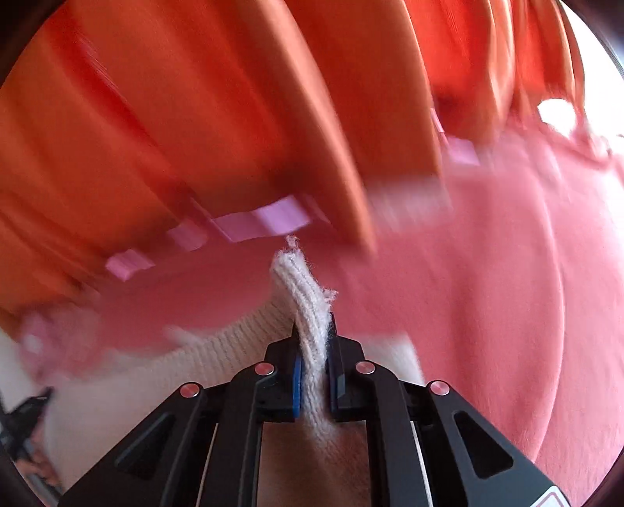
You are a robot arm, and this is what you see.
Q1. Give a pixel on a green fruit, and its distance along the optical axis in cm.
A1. I can't tell, because I don't see any green fruit.

Q2. Can you estimate how far pixel [344, 451] is from pixel [155, 321]?
A2. Just about 23.2 centimeters.

Q3. how far between pixel [182, 332] and pixel [507, 280]
A3. It comes to 27.6 centimeters.

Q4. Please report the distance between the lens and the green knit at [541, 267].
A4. I can't tell, because I don't see any green knit.

Q5. Find the real distance, not the image one, between pixel [460, 253] and the knit at [300, 285].
A5. 12.8 centimeters or so.

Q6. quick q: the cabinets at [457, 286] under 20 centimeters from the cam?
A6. I can't tell, because I don't see any cabinets.

